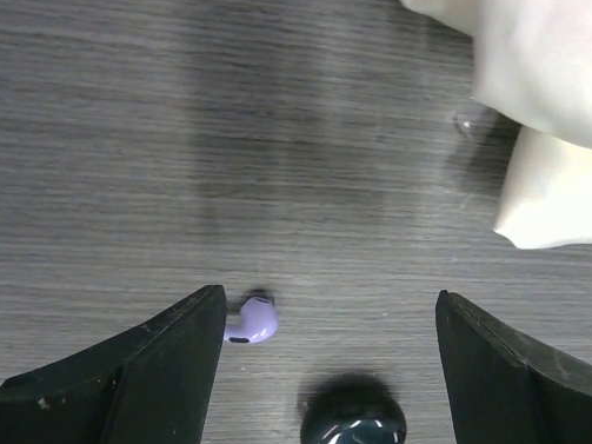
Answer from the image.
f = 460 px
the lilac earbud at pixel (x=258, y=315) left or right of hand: left
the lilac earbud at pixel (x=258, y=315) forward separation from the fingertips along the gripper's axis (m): 0.008
